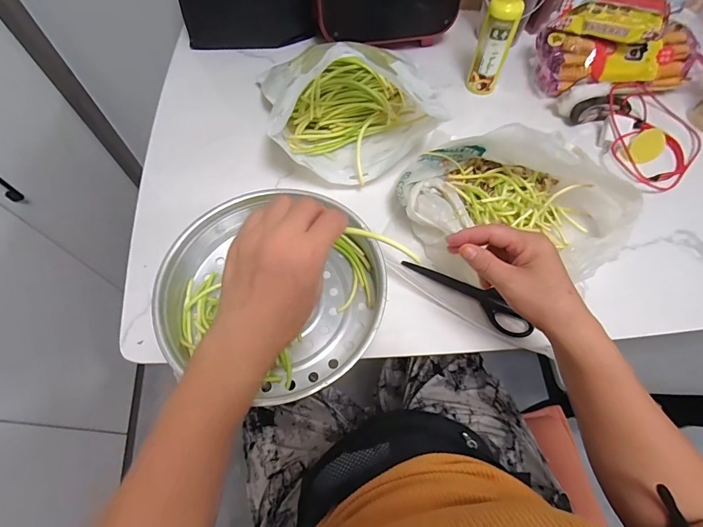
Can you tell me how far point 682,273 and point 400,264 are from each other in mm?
384

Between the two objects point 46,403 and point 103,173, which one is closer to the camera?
point 46,403

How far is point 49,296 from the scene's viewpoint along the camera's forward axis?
77.1 cm

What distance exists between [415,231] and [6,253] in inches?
30.43

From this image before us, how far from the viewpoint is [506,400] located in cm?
56.9

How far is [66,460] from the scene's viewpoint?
0.770 metres

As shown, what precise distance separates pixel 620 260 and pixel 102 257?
43.46 inches

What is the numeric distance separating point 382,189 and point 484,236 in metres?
0.242

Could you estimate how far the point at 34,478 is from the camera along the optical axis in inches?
28.10

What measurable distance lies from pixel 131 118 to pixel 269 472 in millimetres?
1051

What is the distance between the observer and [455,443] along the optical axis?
0.407 meters

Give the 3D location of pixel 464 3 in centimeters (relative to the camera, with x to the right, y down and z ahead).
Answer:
(23.5, -54.1, 75.3)

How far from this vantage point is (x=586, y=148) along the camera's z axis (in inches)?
23.63

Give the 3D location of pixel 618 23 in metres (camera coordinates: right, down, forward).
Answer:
(0.418, -0.377, 0.567)

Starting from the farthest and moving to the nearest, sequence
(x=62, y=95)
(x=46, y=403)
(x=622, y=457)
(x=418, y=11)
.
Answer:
(x=62, y=95) → (x=46, y=403) → (x=418, y=11) → (x=622, y=457)

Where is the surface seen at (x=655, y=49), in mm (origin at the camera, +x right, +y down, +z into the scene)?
(495, -348, 588)

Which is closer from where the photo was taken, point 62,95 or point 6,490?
point 6,490

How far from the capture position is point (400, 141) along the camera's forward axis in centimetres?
55.9

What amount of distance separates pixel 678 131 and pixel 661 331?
35.6cm

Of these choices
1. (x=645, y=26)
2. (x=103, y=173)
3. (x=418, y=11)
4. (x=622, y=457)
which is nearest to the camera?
(x=622, y=457)

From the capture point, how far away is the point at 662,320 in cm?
49.9

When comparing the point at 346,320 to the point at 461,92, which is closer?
the point at 346,320

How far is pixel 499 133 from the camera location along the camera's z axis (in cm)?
49.7
